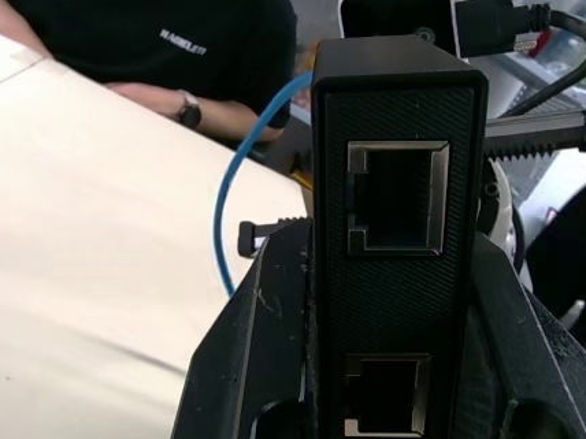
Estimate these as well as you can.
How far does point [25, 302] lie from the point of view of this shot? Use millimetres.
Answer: 311 mm
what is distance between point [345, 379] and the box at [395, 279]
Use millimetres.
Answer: 17 mm
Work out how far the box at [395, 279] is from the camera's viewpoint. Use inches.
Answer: 2.7 in
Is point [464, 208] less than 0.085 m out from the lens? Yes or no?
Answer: yes
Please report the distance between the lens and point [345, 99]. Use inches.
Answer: 2.6 in
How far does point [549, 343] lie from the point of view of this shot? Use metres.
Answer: 0.064 m
